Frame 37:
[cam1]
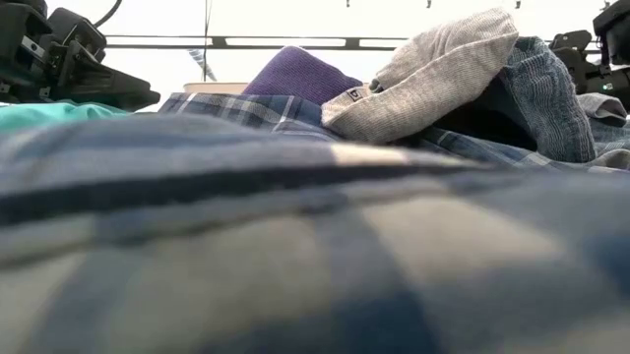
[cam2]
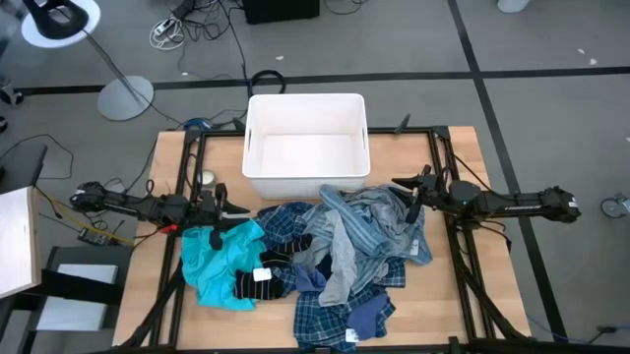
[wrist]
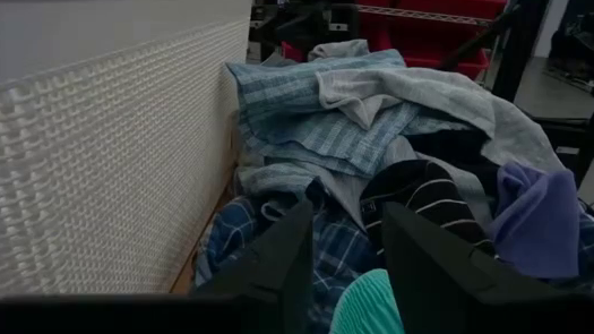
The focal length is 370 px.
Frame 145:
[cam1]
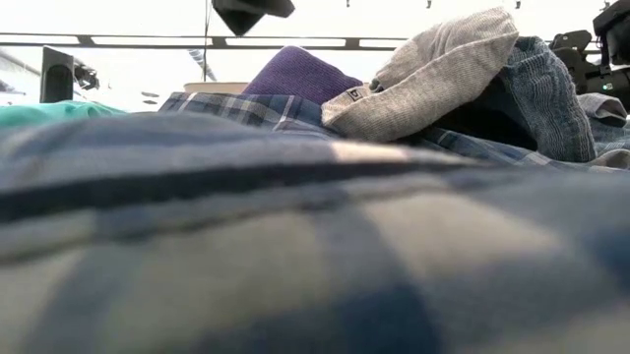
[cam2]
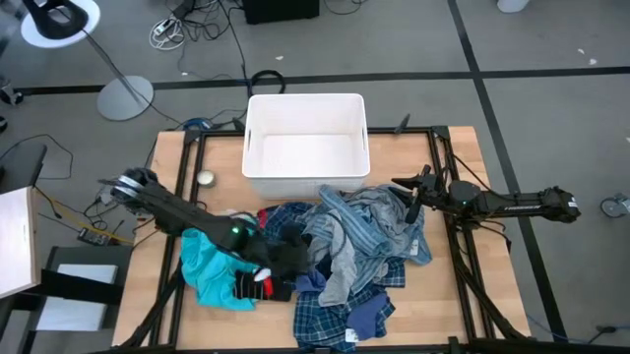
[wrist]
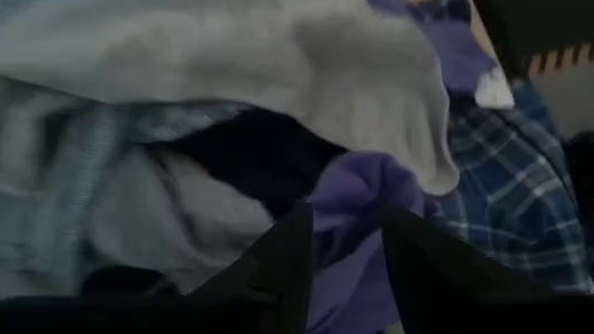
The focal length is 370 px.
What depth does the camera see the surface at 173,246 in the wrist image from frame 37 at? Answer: ~26.4 cm
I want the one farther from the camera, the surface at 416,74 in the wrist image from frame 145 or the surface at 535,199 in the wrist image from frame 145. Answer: the surface at 535,199 in the wrist image from frame 145
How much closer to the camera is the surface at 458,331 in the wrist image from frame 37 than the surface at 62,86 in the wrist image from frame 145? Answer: 8.0 cm
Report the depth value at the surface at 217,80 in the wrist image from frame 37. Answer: ~30.7 cm
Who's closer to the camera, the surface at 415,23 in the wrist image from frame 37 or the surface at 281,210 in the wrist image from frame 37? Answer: the surface at 281,210 in the wrist image from frame 37
